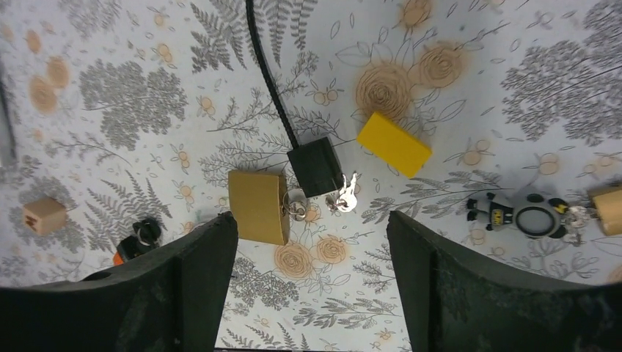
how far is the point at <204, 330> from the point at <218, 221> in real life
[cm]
3.9
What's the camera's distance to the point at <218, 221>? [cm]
12.6
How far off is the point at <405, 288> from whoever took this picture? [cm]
12.3
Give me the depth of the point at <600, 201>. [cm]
19.7
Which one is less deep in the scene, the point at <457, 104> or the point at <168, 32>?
point at <457, 104>
